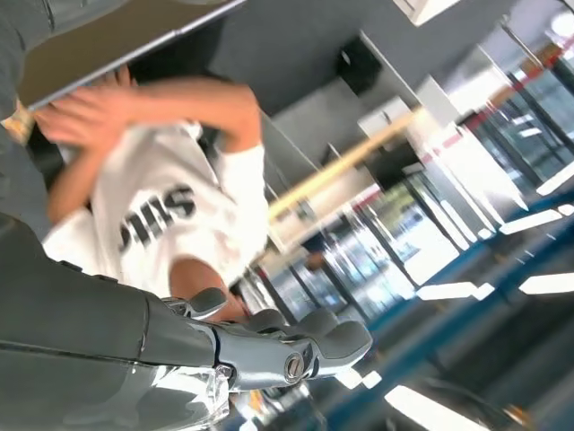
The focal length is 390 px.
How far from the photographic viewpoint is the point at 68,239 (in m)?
0.896

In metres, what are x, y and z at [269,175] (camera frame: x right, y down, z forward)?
(-0.138, -0.308, 2.993)

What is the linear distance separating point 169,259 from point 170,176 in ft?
0.658

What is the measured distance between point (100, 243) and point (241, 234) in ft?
1.128

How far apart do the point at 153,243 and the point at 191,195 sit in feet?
0.481

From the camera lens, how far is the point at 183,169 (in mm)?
936

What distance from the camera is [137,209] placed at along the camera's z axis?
905 mm

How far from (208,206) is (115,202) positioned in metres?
0.223

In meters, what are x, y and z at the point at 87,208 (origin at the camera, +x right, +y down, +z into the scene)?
(-0.492, -0.017, 0.928)

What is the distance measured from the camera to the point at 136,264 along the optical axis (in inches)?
35.40

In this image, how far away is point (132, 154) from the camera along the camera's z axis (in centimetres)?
93.1

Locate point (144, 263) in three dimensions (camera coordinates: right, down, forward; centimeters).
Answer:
(-33.9, 11.4, 90.3)

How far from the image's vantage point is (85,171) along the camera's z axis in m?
0.879

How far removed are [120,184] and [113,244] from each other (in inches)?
5.74

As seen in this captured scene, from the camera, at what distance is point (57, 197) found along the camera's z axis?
2.901 ft

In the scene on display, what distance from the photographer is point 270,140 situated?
3.013 m

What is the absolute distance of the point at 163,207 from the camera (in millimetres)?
916

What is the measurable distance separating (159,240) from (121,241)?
0.286 feet
